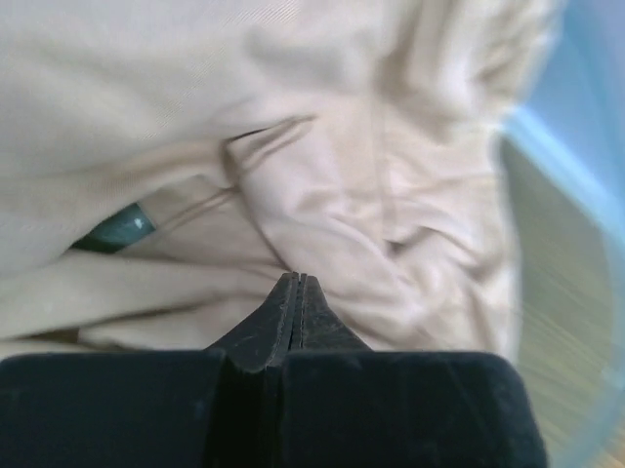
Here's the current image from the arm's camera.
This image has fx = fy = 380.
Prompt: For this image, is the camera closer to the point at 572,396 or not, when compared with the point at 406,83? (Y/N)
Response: N.

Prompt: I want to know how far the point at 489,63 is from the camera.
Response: 178mm.

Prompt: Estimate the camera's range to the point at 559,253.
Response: 281mm.

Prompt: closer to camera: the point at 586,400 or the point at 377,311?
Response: The point at 377,311.

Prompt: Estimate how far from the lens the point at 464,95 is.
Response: 178mm.

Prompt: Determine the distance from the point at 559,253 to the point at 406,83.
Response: 197mm.

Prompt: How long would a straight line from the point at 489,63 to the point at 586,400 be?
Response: 287mm.

